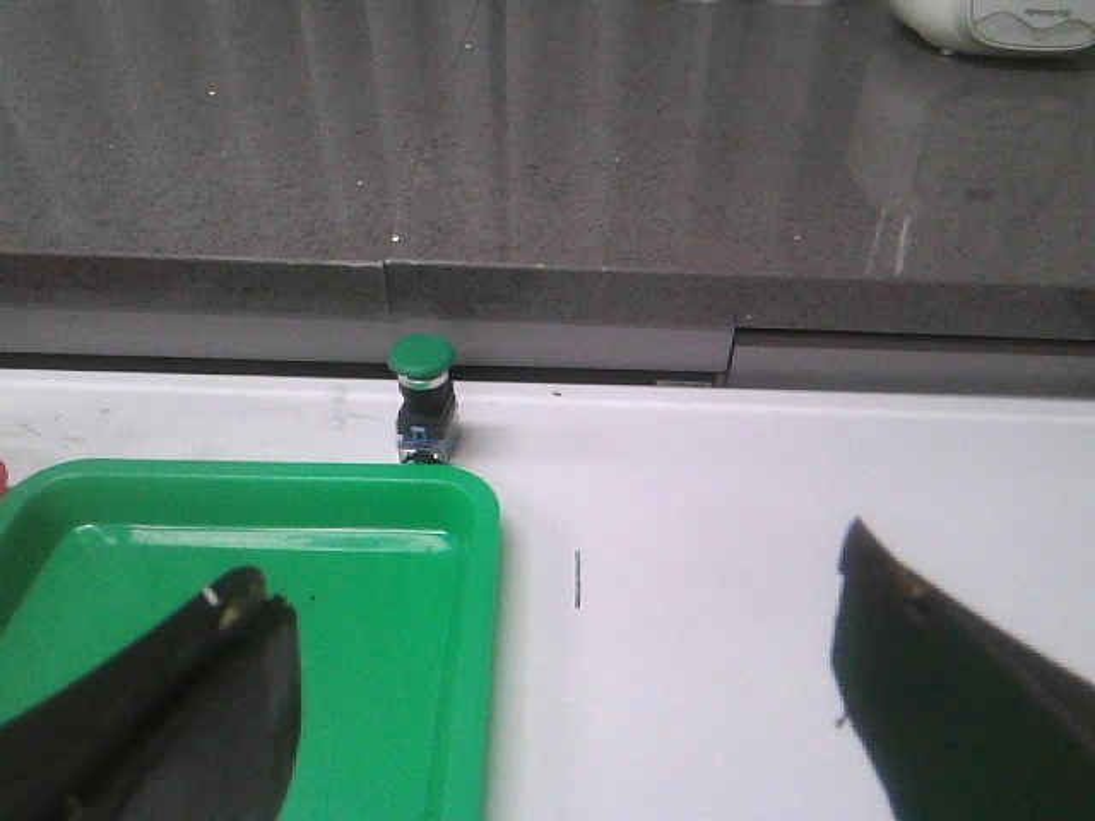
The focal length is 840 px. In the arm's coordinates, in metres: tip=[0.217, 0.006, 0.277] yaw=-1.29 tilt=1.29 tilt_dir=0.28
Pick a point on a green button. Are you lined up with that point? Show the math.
Green button: at (420, 354)
Spot straight below the gripper: below the image
Offset right in the image ≈ -0.075 m
Offset up in the image ≈ 0.324 m
Image right, in the arm's axes = (cos(yaw), sin(yaw)) = (cos(-1.29), sin(-1.29)) = (0.277, -0.961)
Image up, in the arm's axes = (-sin(yaw), cos(yaw)) = (0.961, 0.277)
Move = offset right × image right + offset up × image up = -0.075 × (0.277, -0.961) + 0.324 × (0.961, 0.277) = (0.291, 0.162) m
Goal = tip + move = (0.217, 0.006) + (0.291, 0.162) = (0.508, 0.168) m
Length of the move = √(0.291² + 0.162²) = 0.333 m
Lined up (within 0.02 m)? 0.333 ≥ 0.02, so no
